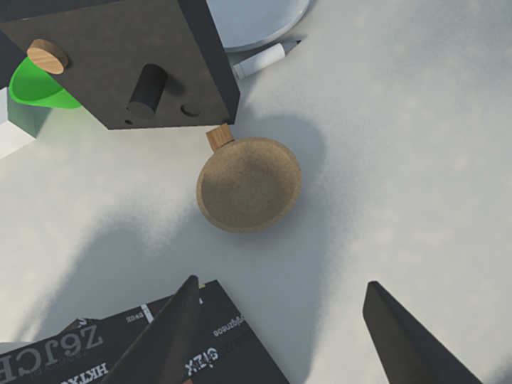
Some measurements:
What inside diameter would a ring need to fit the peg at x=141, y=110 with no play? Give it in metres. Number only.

0.022

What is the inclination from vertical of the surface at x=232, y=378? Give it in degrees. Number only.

35

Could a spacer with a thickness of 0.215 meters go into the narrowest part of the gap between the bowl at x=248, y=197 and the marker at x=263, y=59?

no

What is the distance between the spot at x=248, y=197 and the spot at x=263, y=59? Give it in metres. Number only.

0.174

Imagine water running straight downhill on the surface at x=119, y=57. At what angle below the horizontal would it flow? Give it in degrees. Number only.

90

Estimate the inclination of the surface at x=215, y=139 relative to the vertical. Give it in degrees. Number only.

90

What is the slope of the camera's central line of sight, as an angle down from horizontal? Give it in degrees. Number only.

61

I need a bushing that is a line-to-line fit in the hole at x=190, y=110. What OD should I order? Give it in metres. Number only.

0.021

